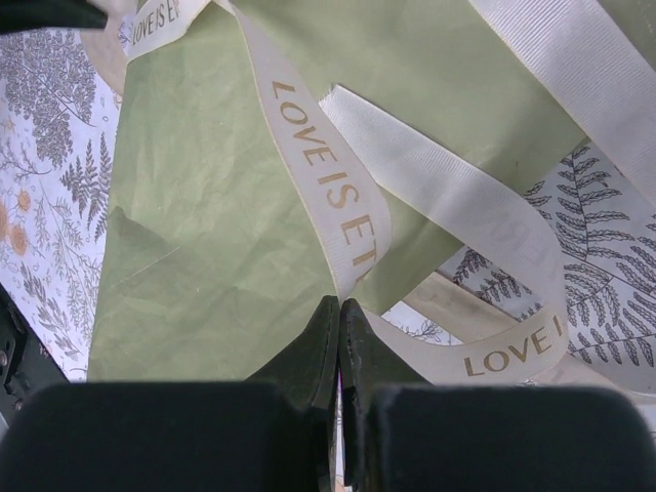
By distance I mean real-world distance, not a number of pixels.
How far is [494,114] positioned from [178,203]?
0.158 m

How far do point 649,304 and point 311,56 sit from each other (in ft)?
0.525

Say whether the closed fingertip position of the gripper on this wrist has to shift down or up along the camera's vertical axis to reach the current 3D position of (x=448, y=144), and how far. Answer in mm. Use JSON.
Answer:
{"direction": "up", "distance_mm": 57}

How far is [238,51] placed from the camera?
7.58 inches

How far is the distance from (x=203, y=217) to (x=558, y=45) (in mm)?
167

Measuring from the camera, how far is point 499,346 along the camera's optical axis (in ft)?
0.569

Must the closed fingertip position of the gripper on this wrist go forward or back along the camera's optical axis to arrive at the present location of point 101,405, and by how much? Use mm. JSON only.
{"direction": "back", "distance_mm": 116}

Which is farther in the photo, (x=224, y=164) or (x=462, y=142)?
(x=224, y=164)

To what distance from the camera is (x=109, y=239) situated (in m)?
0.264

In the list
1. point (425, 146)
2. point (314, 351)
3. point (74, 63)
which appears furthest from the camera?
point (74, 63)

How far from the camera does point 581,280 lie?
0.171m

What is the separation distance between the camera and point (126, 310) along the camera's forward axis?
0.800ft

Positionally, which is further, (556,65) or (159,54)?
(159,54)

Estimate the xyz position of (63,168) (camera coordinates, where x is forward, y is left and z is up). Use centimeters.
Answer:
(35.7, 21.0, 6.1)

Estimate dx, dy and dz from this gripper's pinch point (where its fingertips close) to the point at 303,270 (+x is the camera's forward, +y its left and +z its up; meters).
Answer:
(0.043, 0.015, 0.010)

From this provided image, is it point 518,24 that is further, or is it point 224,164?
point 224,164

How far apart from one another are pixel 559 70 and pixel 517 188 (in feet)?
0.133

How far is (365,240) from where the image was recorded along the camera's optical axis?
14.3 centimetres

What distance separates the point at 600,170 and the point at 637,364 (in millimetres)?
76

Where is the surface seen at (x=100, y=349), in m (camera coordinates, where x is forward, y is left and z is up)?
(0.247, 0.125, -0.057)

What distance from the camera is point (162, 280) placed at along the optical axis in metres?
0.236

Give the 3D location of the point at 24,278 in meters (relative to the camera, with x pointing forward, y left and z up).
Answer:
(0.412, 0.278, -0.030)

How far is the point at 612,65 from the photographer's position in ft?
0.436

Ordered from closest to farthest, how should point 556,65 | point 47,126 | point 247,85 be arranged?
point 556,65, point 247,85, point 47,126

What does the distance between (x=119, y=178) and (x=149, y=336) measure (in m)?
0.092

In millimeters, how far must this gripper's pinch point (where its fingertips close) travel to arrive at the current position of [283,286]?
54

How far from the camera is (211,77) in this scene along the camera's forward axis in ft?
0.662
